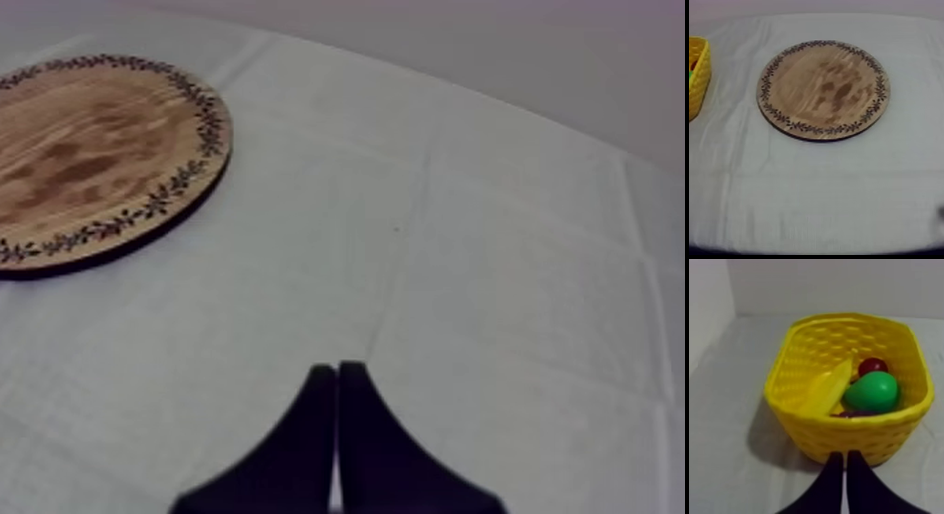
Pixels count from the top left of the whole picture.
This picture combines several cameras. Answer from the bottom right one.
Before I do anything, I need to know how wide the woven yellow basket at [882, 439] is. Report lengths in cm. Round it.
18 cm
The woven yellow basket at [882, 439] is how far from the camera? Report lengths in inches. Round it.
10 in
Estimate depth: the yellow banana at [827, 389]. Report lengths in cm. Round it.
38 cm
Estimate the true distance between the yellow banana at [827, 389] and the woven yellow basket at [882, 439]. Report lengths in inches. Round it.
5 in
